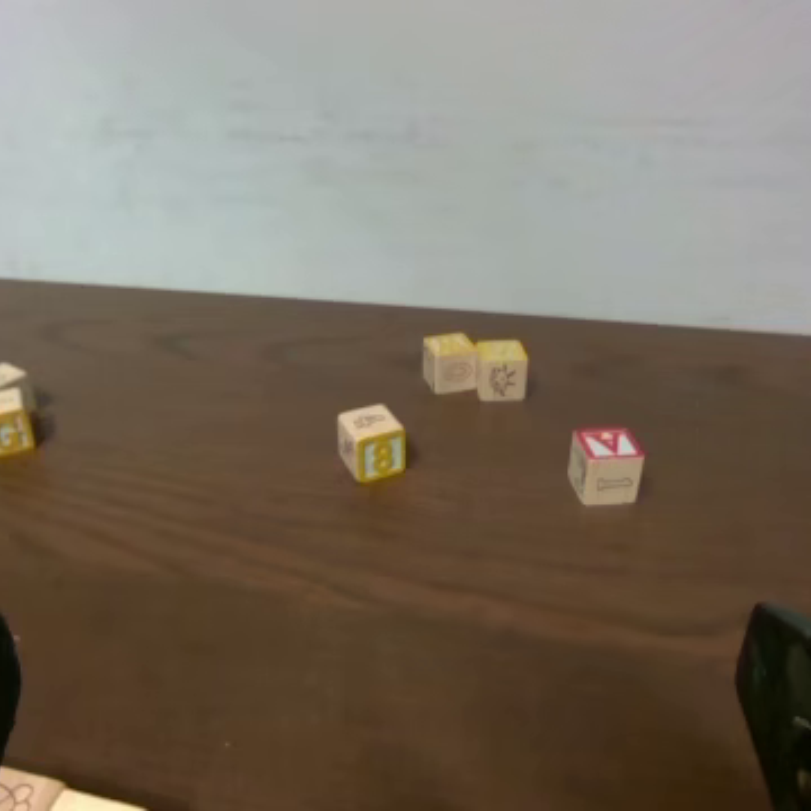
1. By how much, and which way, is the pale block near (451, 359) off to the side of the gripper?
From here, 5.6 centimetres right.
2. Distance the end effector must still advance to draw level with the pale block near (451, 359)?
About 37.8 centimetres.
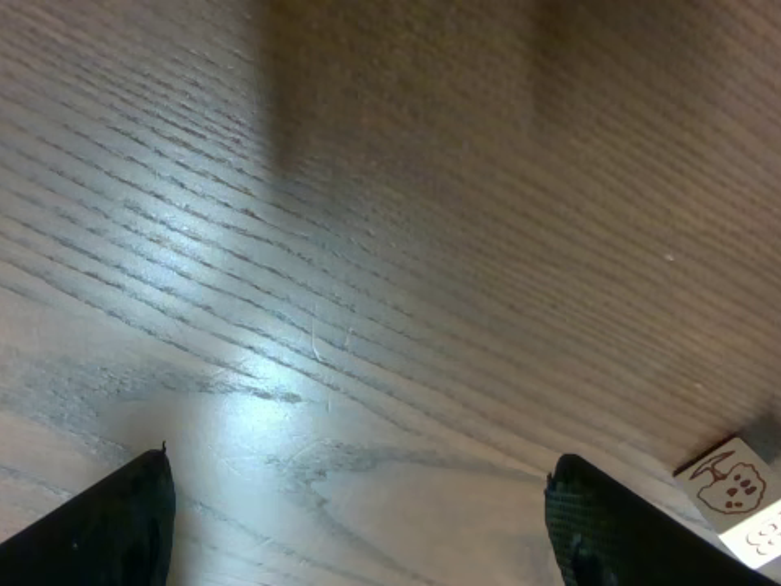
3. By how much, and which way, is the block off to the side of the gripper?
From here, 14.2 centimetres right.
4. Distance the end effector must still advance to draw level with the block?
About 6.4 centimetres.
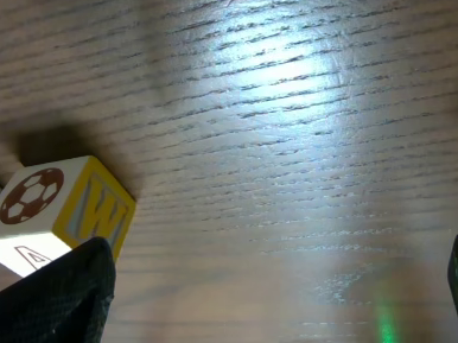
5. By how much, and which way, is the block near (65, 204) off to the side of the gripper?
From here, 6.1 centimetres left.
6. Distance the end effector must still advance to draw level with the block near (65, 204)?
About 2.0 centimetres.
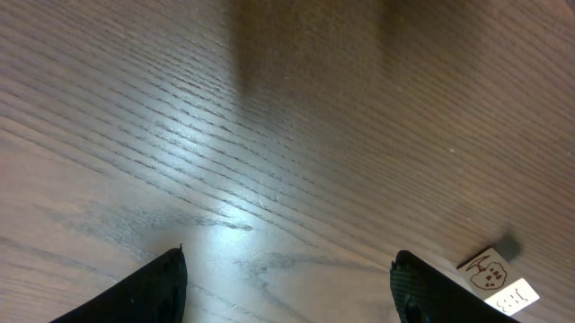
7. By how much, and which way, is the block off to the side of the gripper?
From here, 14.0 centimetres right.
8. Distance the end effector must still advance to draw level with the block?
About 6.7 centimetres.
